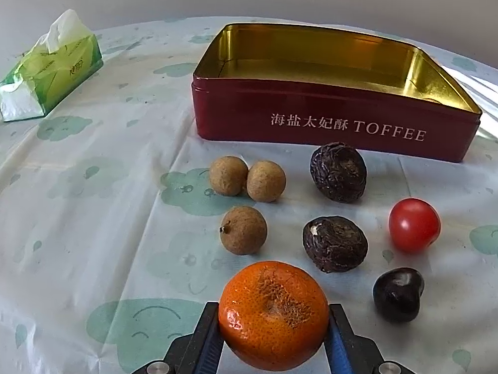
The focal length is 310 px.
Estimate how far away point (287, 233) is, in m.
0.173
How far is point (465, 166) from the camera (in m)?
0.229
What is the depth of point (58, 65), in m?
0.255
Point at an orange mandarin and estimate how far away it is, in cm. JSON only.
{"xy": [273, 314], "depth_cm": 9.9}
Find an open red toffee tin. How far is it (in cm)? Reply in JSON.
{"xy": [335, 128], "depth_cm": 21.5}
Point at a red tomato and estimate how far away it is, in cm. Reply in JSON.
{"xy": [414, 225], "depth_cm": 15.4}
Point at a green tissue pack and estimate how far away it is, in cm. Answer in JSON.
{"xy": [50, 68], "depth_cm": 24.5}
